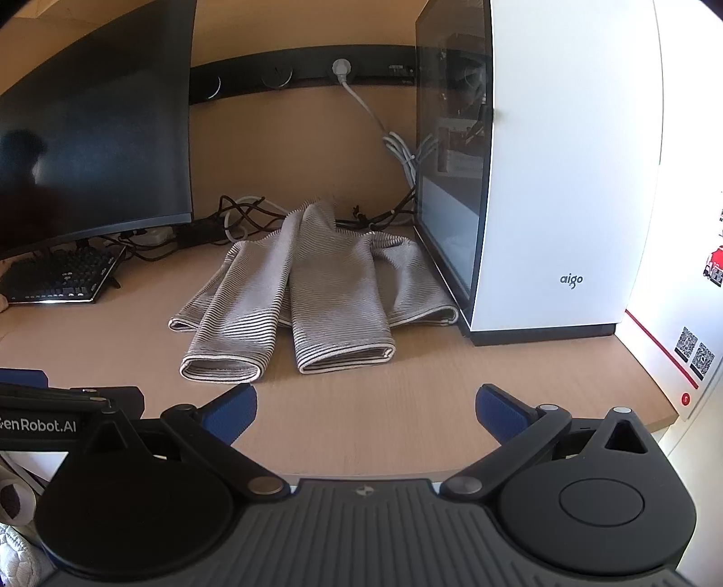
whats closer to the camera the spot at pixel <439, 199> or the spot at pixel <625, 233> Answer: The spot at pixel <625, 233>
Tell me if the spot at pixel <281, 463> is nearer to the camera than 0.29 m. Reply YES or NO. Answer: YES
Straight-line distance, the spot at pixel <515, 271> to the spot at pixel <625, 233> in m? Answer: Approx. 0.141 m
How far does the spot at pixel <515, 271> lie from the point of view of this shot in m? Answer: Approx. 0.324 m
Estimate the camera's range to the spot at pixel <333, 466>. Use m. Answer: Approx. 0.226 m
